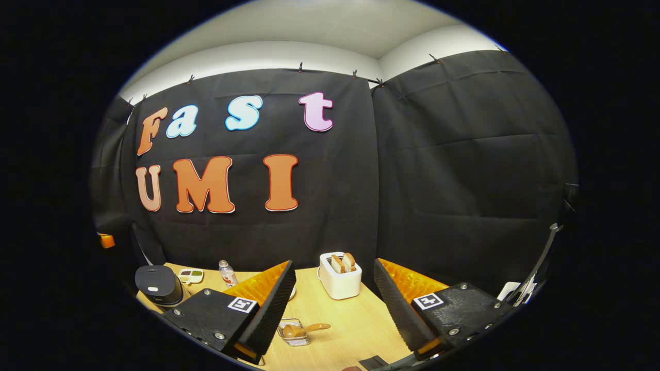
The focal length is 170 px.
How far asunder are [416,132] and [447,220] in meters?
0.505

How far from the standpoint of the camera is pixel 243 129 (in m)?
0.690

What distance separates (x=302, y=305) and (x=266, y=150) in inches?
31.23

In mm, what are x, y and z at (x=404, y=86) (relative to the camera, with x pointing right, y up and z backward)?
(436, 686, -731)

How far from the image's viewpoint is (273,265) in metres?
0.782

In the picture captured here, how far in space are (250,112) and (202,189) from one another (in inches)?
19.82

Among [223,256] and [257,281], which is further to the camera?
[223,256]

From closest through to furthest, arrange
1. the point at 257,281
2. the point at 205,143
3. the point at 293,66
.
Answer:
the point at 257,281 → the point at 205,143 → the point at 293,66

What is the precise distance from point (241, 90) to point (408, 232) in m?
1.248

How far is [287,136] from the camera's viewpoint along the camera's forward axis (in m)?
0.771

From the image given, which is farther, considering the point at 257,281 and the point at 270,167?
the point at 270,167

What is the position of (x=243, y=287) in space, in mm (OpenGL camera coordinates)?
(-64, -82, -87)

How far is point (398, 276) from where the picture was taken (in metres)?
0.108

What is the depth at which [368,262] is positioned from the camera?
0.958 metres

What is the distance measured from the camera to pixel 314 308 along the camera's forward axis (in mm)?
459

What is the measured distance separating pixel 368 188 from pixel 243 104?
0.883m

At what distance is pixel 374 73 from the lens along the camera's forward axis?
1340mm

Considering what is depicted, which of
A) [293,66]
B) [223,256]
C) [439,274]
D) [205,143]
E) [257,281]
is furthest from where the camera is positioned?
[293,66]

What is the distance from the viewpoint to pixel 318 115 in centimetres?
81.6

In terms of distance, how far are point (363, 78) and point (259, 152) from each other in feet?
2.969

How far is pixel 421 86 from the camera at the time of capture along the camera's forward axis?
63.3cm

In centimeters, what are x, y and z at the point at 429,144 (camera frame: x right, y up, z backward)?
(46.6, 24.0, -65.9)
